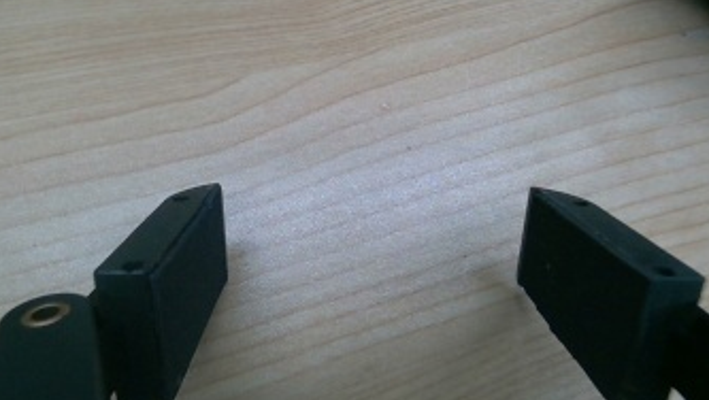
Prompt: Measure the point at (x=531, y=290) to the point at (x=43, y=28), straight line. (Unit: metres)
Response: Around 0.153 metres, point to point.

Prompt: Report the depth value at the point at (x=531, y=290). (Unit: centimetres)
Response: 10.3 centimetres or so.

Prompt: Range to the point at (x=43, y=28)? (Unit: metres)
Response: I'd estimate 0.133 metres.

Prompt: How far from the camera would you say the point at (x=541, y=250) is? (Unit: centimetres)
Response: Close to 9.0 centimetres.

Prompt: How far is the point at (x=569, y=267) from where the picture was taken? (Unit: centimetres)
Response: The camera is 8.2 centimetres from the point at (x=569, y=267).

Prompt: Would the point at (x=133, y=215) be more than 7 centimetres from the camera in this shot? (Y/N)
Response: Y

